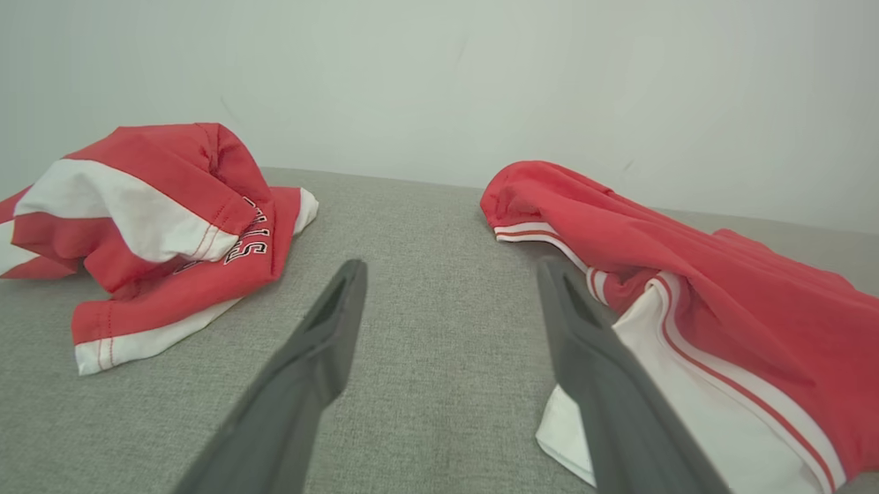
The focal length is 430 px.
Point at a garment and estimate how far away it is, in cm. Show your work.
Location: (154, 204)
Opposite edges: (89, 145), (206, 324)
Apparent span = sqrt((206 - 89)^2 + (324 - 145)^2) = 214 px
Real span ≈ 12.6 cm
Distance from the camera = focal length * real span / apparent span = 430 * 12.6 / 214 = 25.3 cm
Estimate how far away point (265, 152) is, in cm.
62.7
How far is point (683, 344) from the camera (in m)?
0.262
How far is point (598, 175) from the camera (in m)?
0.640
